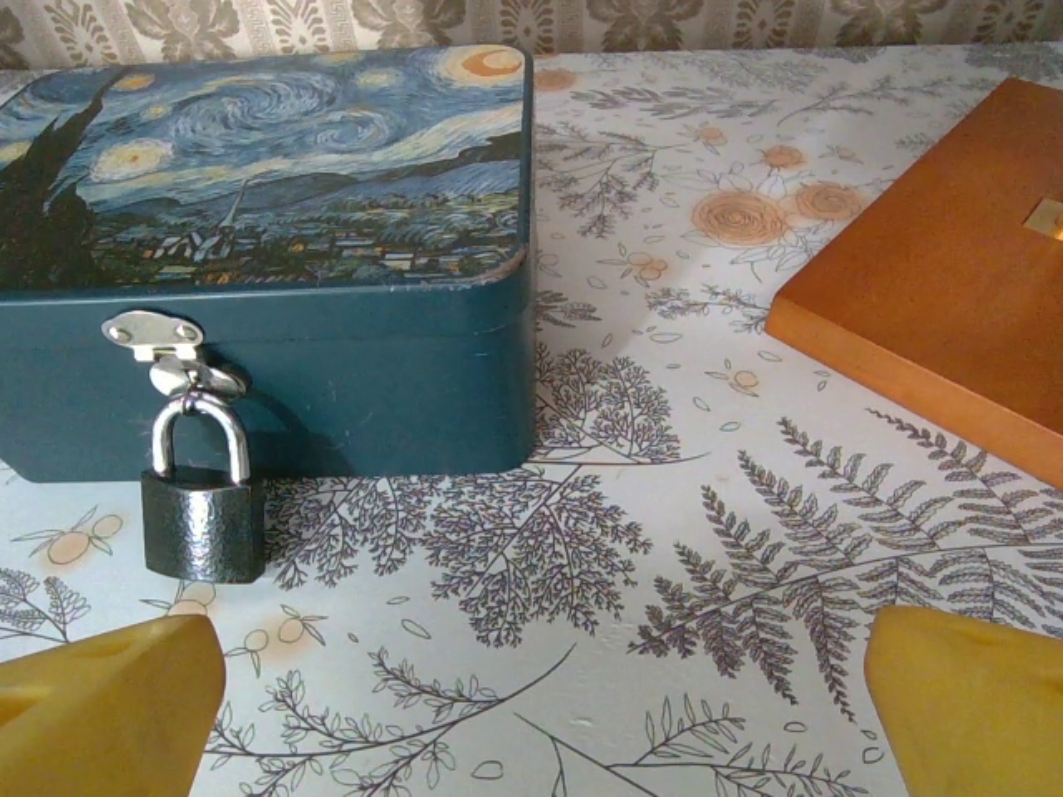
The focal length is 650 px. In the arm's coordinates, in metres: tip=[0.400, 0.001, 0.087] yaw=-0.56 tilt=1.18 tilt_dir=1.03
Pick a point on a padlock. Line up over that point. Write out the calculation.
Padlock: at (203, 498)
Where the gripper would land: (558, 767)
Gap right in the picture ≈ -0.087 m
Gap up in the picture ≈ 0.056 m
Picture right, in the arm's axes = (cos(yaw), sin(yaw)) = (cos(-0.56), sin(-0.56)) = (0.847, -0.531)
Picture up, in the arm's axes = (-sin(yaw), cos(yaw)) = (0.531, 0.847)
Move = gap right × picture right + gap up × picture up = -0.087 × (0.847, -0.531) + 0.056 × (0.531, 0.847) = (-0.044, 0.094) m
Goal = tip + move = (0.400, 0.001) + (-0.044, 0.094) = (0.356, 0.095) m
Length of the move = √((-0.044)² + 0.094²) = 0.104 m
Lined up before the move (within 0.02 m)? 0.104 ≥ 0.02, so no
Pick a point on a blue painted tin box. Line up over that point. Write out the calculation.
Blue painted tin box: at (349, 374)
Where the gripper would land: (558, 767)
Gap right in the picture ≈ -0.047 m
Gap up in the picture ≈ 0.077 m
Picture right, in the arm's axes = (cos(yaw), sin(yaw)) = (cos(-0.56), sin(-0.56)) = (0.847, -0.531)
Picture up, in the arm's axes = (-sin(yaw), cos(yaw)) = (0.531, 0.847)
Move = gap right × picture right + gap up × picture up = -0.047 × (0.847, -0.531) + 0.077 × (0.531, 0.847) = (0.001, 0.090) m
Goal = tip + move = (0.400, 0.001) + (0.001, 0.090) = (0.401, 0.091) m
Length of the move = √(0.001² + 0.090²) = 0.090 m
Lined up before the move (within 0.02 m)? 0.090 ≥ 0.02, so no
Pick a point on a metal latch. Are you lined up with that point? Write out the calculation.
Metal latch: at (158, 336)
Where the gripper would land: (558, 767)
Gap right in the picture ≈ -0.087 m
Gap up in the picture ≈ 0.075 m
Picture right, in the arm's axes = (cos(yaw), sin(yaw)) = (cos(-0.56), sin(-0.56)) = (0.847, -0.531)
Picture up, in the arm's axes = (-sin(yaw), cos(yaw)) = (0.531, 0.847)
Move = gap right × picture right + gap up × picture up = -0.087 × (0.847, -0.531) + 0.075 × (0.531, 0.847) = (-0.034, 0.110) m
Goal = tip + move = (0.400, 0.001) + (-0.034, 0.110) = (0.366, 0.111) m
Length of the move = √((-0.034)² + 0.110²) = 0.115 m
Lined up (within 0.02 m)? 0.115 ≥ 0.02, so no
